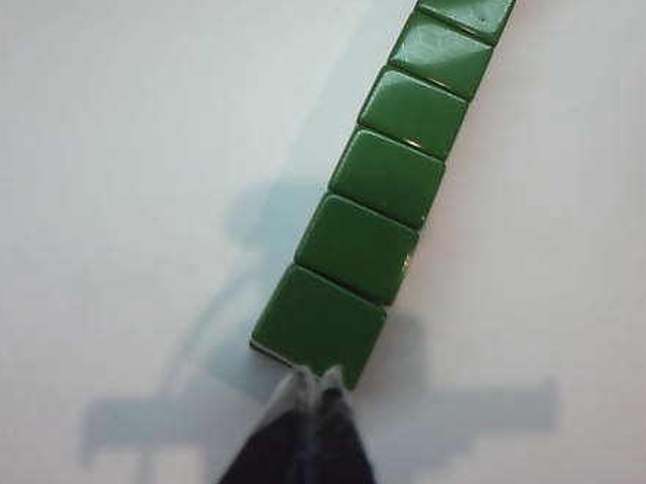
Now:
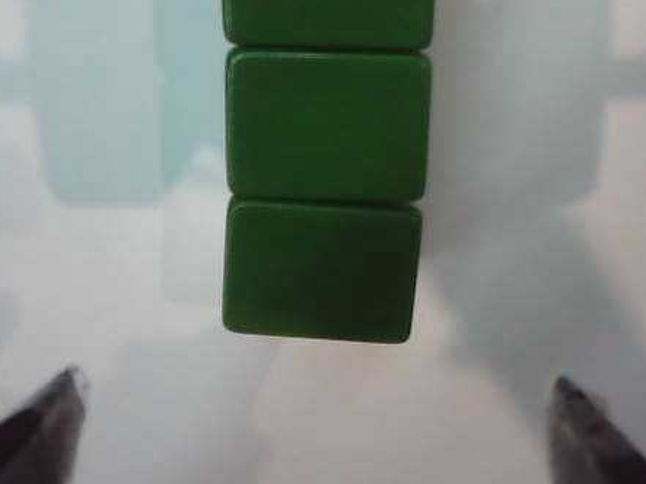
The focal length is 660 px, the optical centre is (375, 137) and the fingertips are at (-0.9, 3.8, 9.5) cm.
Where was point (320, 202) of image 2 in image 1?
[336, 283]
